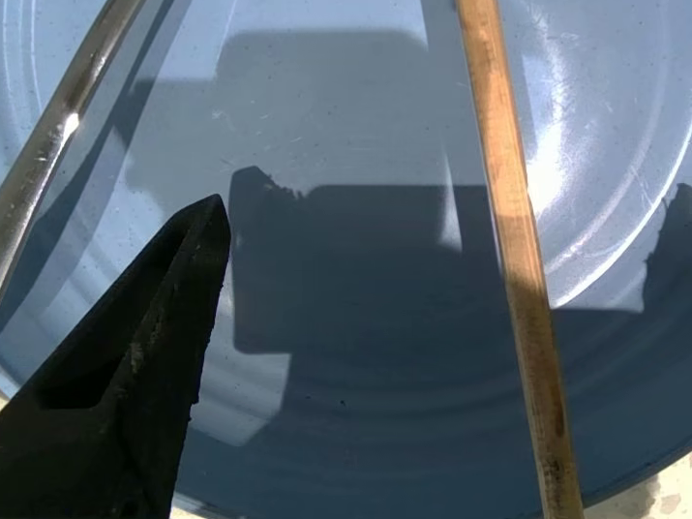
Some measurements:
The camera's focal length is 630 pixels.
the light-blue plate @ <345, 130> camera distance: 5.8 inches
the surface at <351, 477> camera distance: 5.3 inches
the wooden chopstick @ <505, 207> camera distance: 4.4 inches
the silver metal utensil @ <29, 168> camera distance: 5.5 inches
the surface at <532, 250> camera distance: 4.4 inches
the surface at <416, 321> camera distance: 5.8 inches
